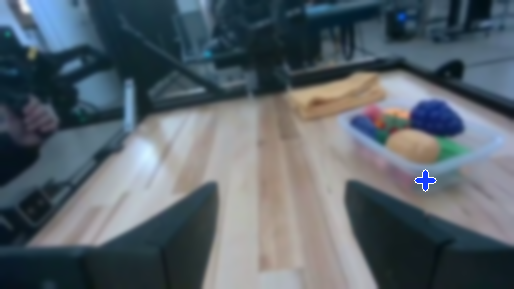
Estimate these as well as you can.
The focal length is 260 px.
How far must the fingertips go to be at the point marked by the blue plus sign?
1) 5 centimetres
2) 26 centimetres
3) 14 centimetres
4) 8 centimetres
2) 26 centimetres
